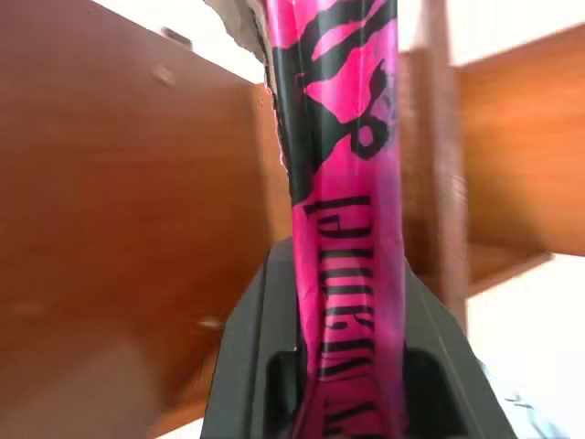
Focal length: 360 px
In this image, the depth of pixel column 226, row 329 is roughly 2.6 in.
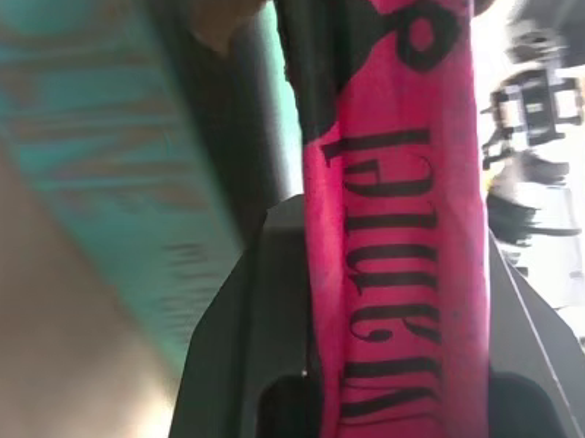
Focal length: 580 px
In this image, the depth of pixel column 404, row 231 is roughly 2.3 in.
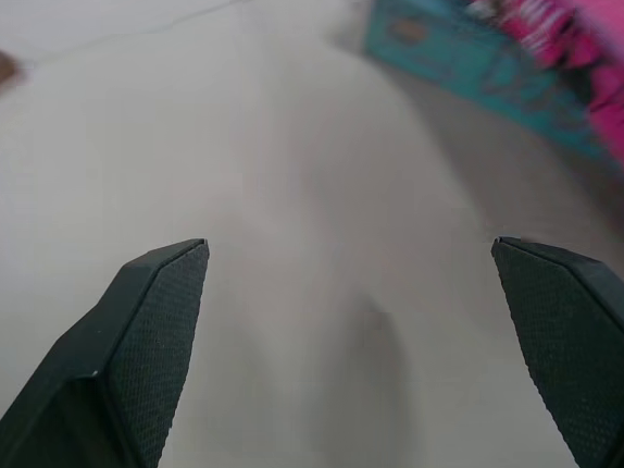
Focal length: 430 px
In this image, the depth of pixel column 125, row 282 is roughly 2.8 in.
